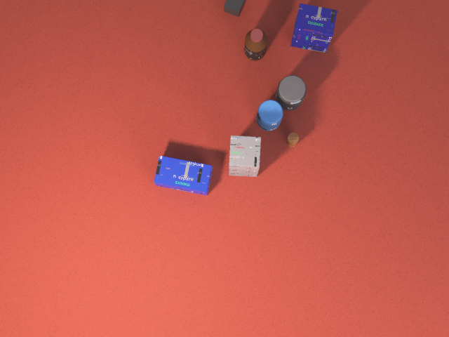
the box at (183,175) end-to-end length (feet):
0.4
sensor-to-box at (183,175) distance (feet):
7.4
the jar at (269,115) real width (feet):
0.2
